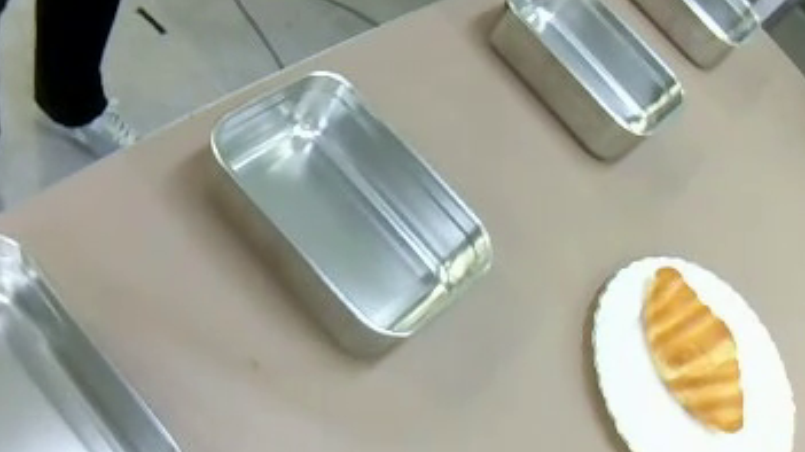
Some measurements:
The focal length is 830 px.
the round white plate depth estimate	62.7 centimeters
true distance the bread located at column 691, row 347 to the round white plate located at column 615, row 384	7.6 centimeters
the bread long side	14.8 centimeters
